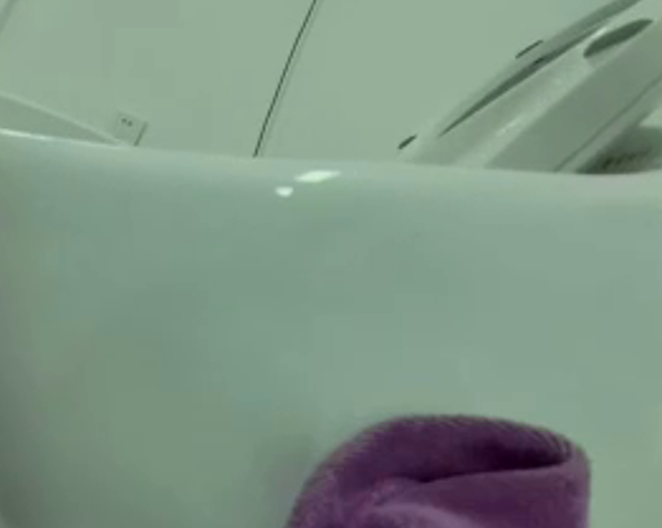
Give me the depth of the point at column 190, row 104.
~904 mm
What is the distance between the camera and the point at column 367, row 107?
~923 mm
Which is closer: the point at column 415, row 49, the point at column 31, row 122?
the point at column 31, row 122
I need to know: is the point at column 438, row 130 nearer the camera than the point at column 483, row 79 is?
yes
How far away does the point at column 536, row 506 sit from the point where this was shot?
~78 mm
